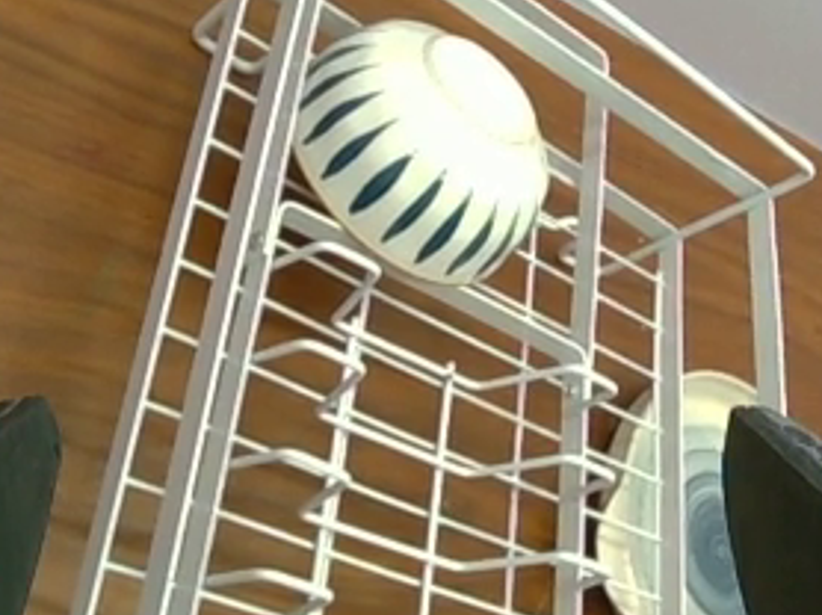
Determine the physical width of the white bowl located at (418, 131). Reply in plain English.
Roughly 10.0 cm.
